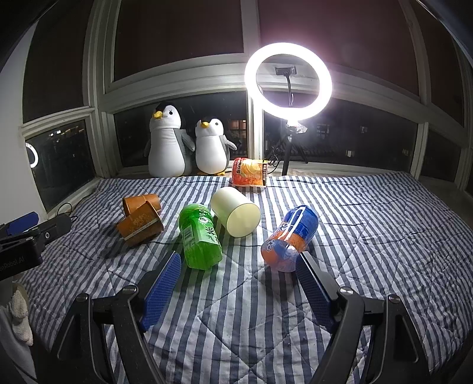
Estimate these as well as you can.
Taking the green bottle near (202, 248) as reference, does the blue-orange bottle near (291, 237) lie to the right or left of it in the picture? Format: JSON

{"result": "right"}

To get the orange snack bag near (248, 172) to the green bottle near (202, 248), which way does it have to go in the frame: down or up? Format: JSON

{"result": "down"}

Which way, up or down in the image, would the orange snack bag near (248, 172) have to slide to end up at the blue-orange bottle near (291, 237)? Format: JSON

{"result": "down"}

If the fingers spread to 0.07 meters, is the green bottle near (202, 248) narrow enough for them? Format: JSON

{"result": true}

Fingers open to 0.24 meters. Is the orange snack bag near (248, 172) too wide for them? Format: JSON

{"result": false}

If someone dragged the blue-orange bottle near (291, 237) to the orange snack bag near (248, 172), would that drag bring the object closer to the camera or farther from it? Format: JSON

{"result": "farther"}

